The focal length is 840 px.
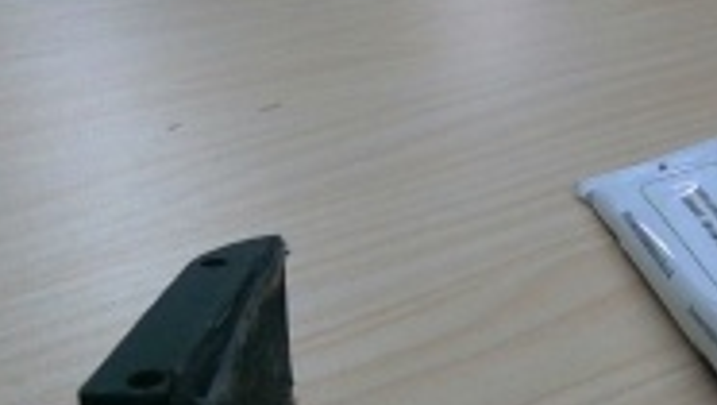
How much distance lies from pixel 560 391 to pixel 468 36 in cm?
20.4

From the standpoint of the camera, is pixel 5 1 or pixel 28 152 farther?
pixel 5 1

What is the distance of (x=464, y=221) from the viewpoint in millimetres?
231

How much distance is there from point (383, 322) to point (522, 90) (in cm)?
13.5

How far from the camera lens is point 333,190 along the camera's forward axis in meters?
0.249

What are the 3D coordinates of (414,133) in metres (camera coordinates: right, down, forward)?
(0.019, -0.023, 0.277)

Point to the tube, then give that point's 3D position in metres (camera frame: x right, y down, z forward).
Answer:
[707,233], at (0.082, 0.007, 0.188)

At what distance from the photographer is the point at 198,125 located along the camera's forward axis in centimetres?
29.1

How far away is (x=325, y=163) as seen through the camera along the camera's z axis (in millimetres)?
264

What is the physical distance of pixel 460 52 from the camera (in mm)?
333

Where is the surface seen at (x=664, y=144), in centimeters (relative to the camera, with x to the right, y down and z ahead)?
(9.8, -1.9, 25.9)

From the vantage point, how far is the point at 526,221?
229 millimetres

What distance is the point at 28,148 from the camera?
0.932 feet

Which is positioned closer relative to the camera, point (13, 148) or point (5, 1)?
point (13, 148)

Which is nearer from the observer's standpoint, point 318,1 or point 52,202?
point 52,202

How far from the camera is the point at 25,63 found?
1.135 feet

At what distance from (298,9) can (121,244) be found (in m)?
0.182

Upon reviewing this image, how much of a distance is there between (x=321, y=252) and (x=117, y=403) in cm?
15.3
